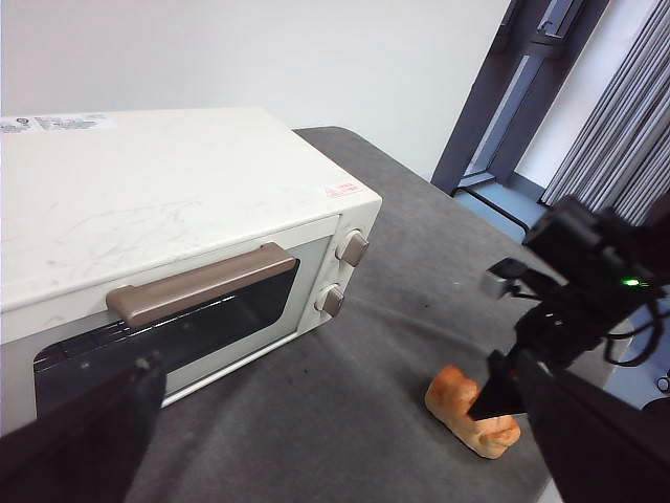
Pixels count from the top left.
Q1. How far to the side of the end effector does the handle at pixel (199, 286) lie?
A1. left by 9.6 cm

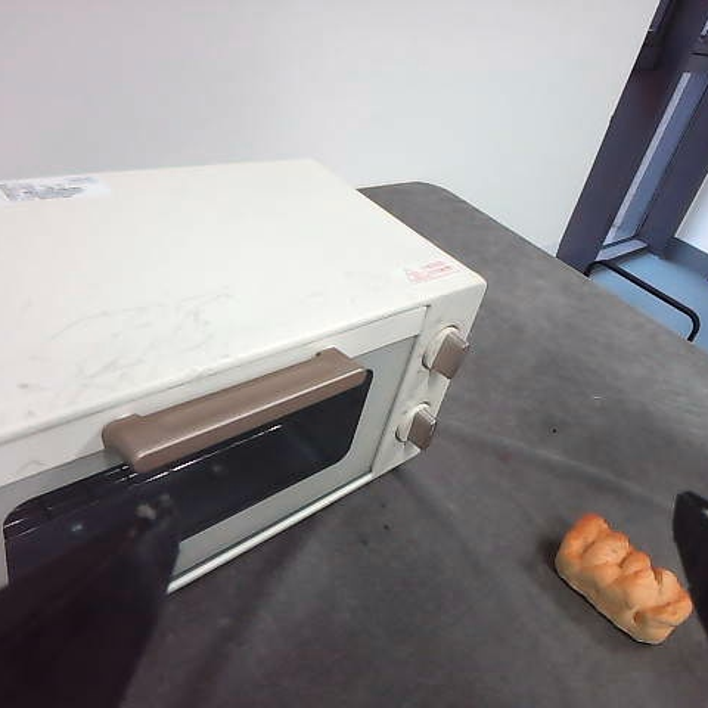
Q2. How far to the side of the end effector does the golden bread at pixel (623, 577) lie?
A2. right by 14.7 cm

